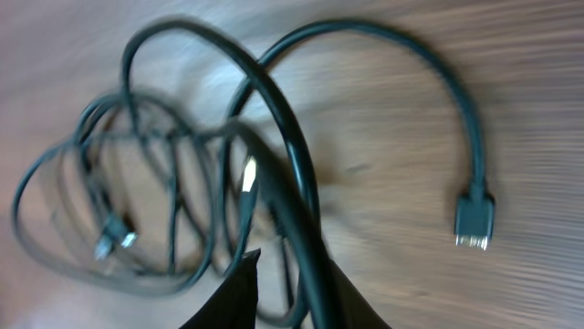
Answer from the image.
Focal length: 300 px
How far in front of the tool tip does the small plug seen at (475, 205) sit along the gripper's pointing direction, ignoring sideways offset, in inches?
About 1.7in.
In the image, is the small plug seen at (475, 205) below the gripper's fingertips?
No.
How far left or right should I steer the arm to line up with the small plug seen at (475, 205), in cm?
Right: 8.5cm.
